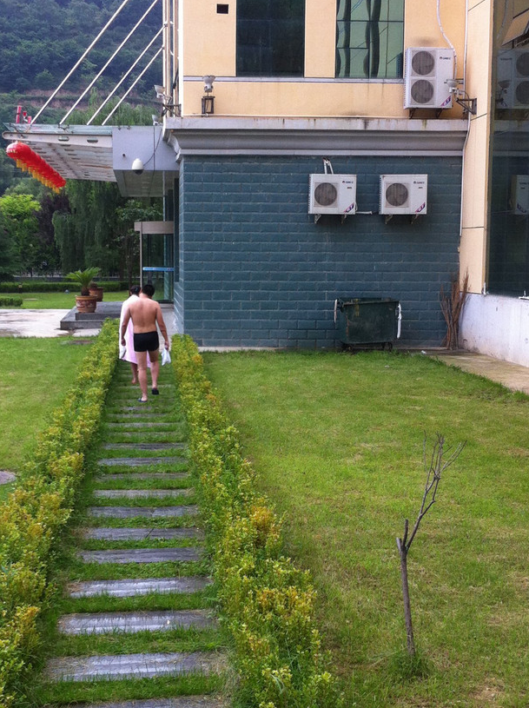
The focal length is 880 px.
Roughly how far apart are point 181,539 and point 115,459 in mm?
2268

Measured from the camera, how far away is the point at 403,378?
12.5 m

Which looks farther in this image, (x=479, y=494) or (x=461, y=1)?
(x=461, y=1)

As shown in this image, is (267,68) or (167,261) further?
(167,261)

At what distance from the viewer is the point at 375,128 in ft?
48.5

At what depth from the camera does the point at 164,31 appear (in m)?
21.8

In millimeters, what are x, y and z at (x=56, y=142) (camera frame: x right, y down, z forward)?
(-4106, -4154, 17163)

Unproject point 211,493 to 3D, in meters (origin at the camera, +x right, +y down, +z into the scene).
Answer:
(-0.38, 1.00, 6.27)

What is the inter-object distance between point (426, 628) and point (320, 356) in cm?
1004

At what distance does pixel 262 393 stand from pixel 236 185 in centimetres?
512

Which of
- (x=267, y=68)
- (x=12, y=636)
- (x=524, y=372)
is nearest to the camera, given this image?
(x=12, y=636)

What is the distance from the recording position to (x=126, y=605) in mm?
4993

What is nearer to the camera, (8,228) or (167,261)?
(167,261)

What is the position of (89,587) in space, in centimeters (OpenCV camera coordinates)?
(-106, 142, 529)

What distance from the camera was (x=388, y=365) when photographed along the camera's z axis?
13.7m

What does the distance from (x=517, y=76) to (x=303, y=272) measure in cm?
452

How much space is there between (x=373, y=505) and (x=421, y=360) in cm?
780

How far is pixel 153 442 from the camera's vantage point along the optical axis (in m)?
8.94

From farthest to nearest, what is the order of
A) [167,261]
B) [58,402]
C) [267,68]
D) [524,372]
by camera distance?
1. [167,261]
2. [267,68]
3. [524,372]
4. [58,402]

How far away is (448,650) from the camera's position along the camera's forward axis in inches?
174

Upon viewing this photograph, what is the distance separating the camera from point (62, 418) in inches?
339

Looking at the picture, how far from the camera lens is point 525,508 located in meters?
6.66

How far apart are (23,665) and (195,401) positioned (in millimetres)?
5244
